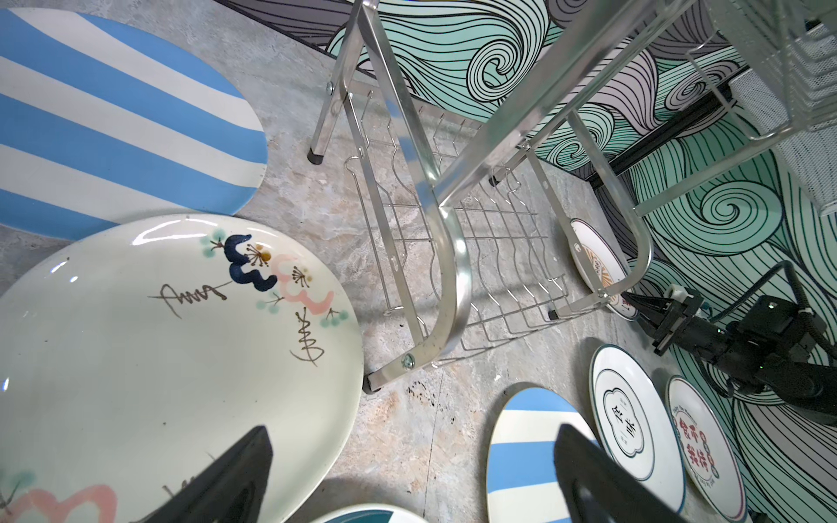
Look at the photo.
How far is the striped plate at (x=132, y=137) from the tool's pointing line, up or down, in the wrist camera image?
[A] down by 7 cm
[B] up by 7 cm
Answer: [B] up by 7 cm
depth of the striped plate at (x=132, y=137)
[A] 12 cm
[B] 7 cm
[C] 23 cm
Answer: [C] 23 cm
Along the direction of approach, how far does the painted plate at (x=181, y=333) lie ahead of the tips?
[A] 19 cm
[B] 9 cm
Answer: [B] 9 cm
Relative to the hand, does the striped plate at (x=132, y=137) fall on the left or right?
[A] left
[B] right
Answer: [A] left
Does the painted plate at (x=181, y=333) lie on the left-hand or right-hand side of the gripper?
[A] right
[B] left
Answer: [B] left
